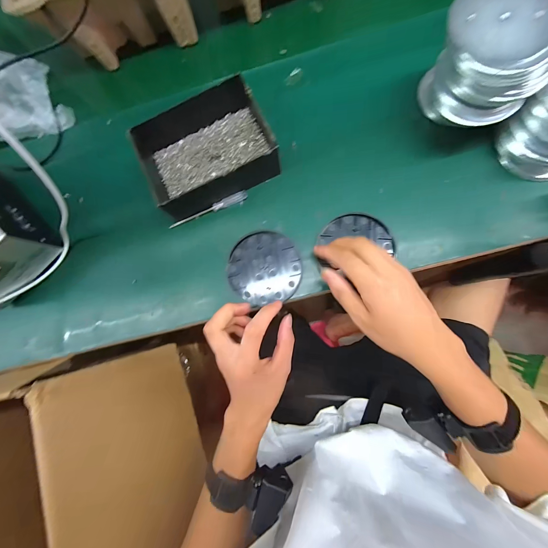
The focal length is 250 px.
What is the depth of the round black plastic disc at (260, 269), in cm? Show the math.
Edges: (262, 230), (262, 307)
True size ≈ 10.1 cm
Apparent size = 307 − 230 = 77 px
Distance from the camera = focal length × true size ÷ apparent size = 250 × 10.1 ÷ 77 = 32.8 cm
